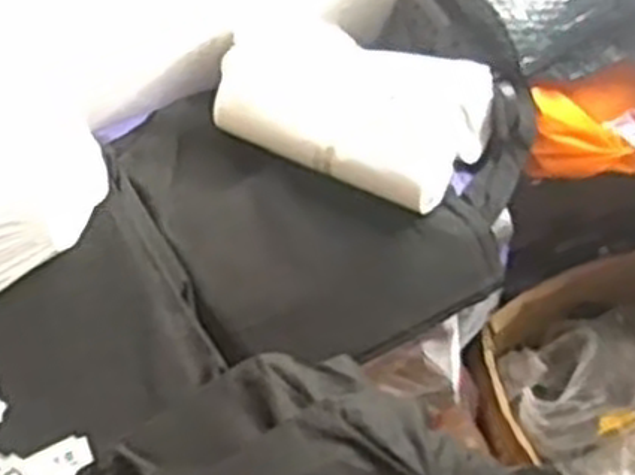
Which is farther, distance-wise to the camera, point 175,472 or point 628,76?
point 628,76

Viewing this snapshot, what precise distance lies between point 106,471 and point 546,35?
65.6cm

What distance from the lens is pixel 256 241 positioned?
42.08 inches

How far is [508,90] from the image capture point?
112.6cm

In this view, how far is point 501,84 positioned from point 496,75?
13 millimetres

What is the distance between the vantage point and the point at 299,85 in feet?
3.731

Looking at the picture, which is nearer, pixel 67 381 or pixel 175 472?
pixel 175 472

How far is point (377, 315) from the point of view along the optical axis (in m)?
1.084

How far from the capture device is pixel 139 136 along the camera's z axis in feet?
3.478

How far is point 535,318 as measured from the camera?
4.441ft

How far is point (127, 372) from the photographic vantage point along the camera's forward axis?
87.6cm

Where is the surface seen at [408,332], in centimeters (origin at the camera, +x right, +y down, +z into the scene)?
(9.1, 9.6, 108.8)

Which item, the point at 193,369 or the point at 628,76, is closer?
the point at 193,369

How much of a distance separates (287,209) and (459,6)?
30.7cm

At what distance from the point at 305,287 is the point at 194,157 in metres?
0.177

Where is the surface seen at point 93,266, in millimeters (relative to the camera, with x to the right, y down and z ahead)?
(-203, 27, 926)

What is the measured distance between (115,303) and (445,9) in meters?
0.533

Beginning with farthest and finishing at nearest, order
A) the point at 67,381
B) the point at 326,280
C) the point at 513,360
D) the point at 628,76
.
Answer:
the point at 513,360 → the point at 628,76 → the point at 326,280 → the point at 67,381

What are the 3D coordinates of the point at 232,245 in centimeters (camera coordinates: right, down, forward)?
(-8.8, 0.8, 106.0)

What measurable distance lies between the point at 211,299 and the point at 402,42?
0.430m

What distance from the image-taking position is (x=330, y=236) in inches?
42.83

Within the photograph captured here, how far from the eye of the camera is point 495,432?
129.0 cm

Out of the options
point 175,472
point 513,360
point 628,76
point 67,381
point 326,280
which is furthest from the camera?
point 513,360
